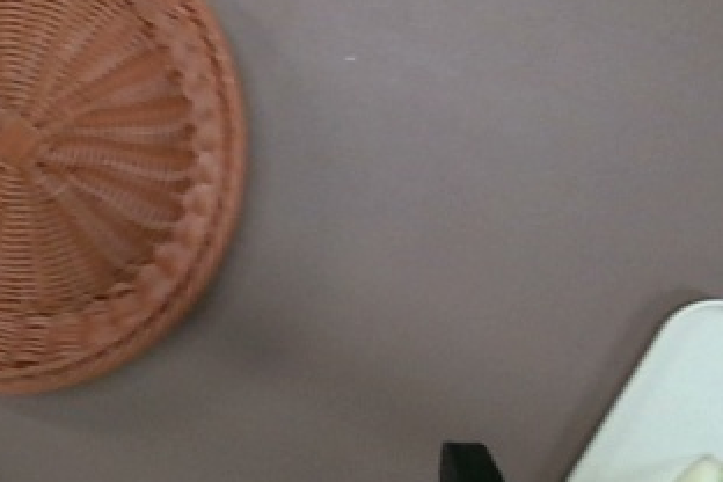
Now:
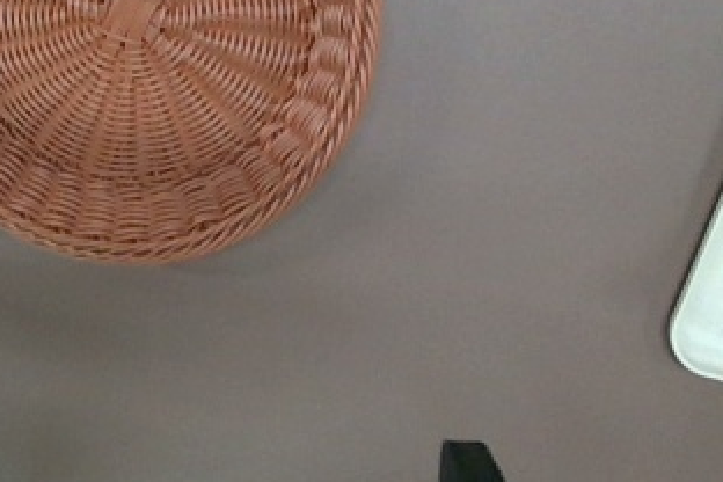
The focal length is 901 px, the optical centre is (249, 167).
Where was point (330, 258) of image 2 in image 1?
[154, 434]
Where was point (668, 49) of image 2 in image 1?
[537, 313]
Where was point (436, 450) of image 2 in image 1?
out of view
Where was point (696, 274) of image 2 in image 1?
out of view
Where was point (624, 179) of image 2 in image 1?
[469, 435]
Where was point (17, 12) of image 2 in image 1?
out of view
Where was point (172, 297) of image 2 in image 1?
out of view
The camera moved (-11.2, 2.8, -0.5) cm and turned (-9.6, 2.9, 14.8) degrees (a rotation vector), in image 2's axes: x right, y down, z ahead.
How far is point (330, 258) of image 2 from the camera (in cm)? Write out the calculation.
Same point in image 1: (154, 434)
Lens distortion: small
Without the rotation = (154, 434) rotated by (9.6, -2.9, -14.8) degrees = (163, 299)
Disparity in x = 163 - 330 = -167 px
Pixels from centre = 163 - 249 = -86 px
Depth = (focal length · move right - pixels from centre · move ahead) / disparity = (901 · (-11.2) - (-86) · (-0.5)) / (-167) = (-10091.2 - 43) / (-167) = -10134.2 / (-167) = 60.7 cm
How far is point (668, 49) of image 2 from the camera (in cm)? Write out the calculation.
Same point in image 1: (537, 313)
Lens distortion: small
Without the rotation = (537, 313) rotated by (9.6, -2.9, -14.8) degrees = (494, 91)
Disparity in x = 494 - 668 = -174 px
Pixels from centre = 494 - 249 = 245 px
Depth = (focal length · move right - pixels from centre · move ahead) / disparity = (901 · (-11.2) - 245 · (-0.5)) / (-174) = (-10091.2 - (-122.5)) / (-174) = -9968.7 / (-174) = 57.3 cm
